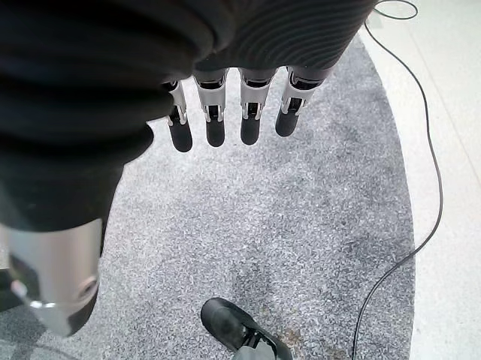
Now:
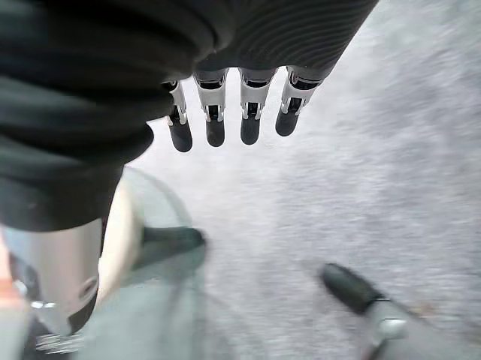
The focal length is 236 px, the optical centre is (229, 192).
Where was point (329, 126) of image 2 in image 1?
[221, 154]
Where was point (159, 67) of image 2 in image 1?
on the gripper
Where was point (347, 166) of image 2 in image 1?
[234, 194]
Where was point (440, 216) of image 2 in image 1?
[306, 245]
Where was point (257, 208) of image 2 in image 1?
[140, 236]
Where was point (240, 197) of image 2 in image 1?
[121, 223]
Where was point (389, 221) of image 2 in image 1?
[266, 250]
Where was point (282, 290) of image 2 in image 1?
[159, 333]
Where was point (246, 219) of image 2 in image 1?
[126, 249]
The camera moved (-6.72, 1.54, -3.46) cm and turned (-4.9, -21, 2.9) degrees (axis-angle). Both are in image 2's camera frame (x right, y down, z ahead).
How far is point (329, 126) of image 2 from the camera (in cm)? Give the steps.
In image 1: (221, 154)
Lens distortion: small
With the camera's turn undone = (221, 154) rotated by (4.9, 21, -2.9) degrees = (309, 128)
Disparity in x = 309 - 329 = -20 px
Pixels from centre = 309 - 229 = 80 px
Depth = (focal length × move right - pixels from centre × move ahead) / disparity = (236 × (-6.72) - 80 × (-3.46)) / (-20) = (-1585.92 - (-276.8)) / (-20) = -1309.12 / (-20) = 65.5 cm
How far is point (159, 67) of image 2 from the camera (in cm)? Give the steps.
In image 1: it moves with the camera, so can't triangulate
Estimated depth ≈ 5.3 cm
